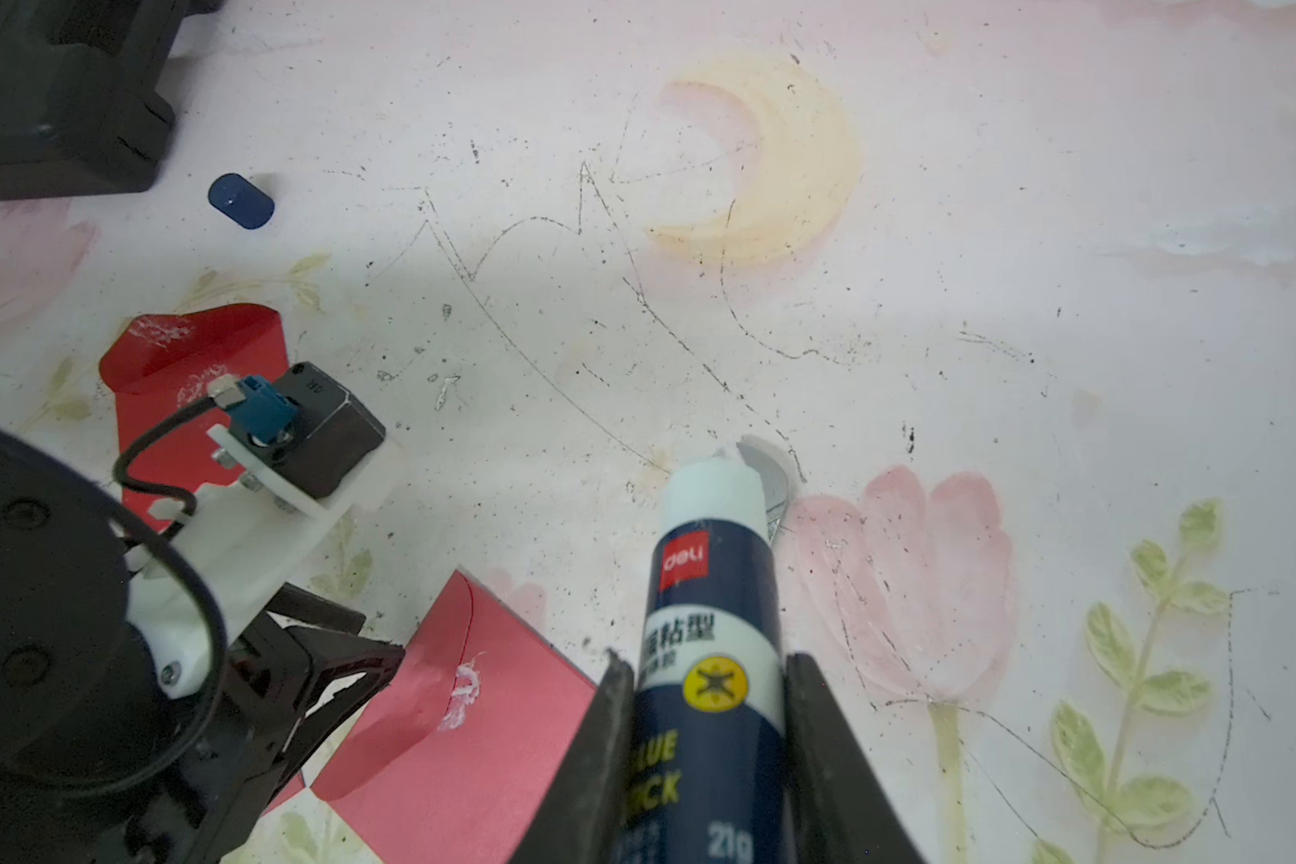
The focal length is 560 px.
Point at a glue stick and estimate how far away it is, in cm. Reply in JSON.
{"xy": [706, 765], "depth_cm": 7.1}
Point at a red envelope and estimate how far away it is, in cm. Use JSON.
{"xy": [435, 779], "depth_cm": 26.3}
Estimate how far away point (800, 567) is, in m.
0.274
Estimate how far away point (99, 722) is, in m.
0.152
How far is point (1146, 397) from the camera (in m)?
0.281
